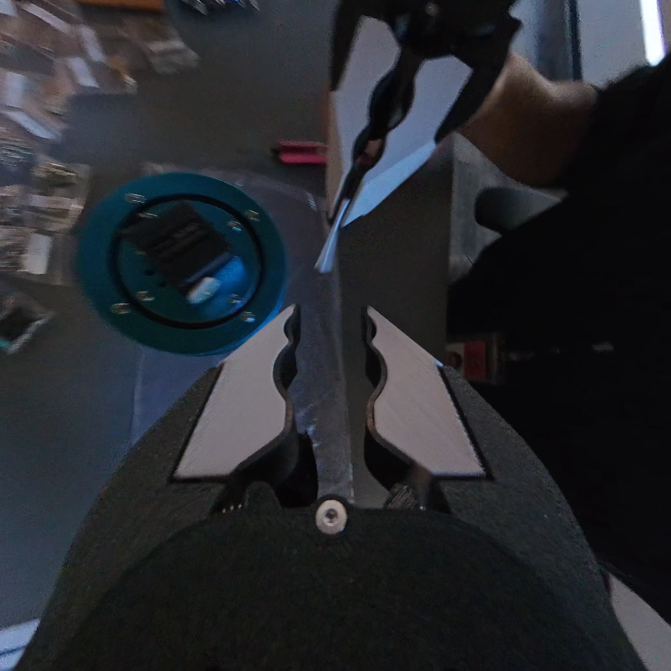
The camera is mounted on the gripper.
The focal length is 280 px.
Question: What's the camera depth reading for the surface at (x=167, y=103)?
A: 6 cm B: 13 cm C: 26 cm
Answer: C

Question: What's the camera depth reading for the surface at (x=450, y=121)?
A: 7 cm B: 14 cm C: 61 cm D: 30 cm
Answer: B

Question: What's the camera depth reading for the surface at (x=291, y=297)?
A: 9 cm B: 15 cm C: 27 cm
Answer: C

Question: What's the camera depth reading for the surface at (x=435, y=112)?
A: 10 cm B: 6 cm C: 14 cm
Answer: C

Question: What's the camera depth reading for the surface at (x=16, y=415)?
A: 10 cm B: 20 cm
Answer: B

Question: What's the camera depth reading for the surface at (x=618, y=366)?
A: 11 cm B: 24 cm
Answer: B

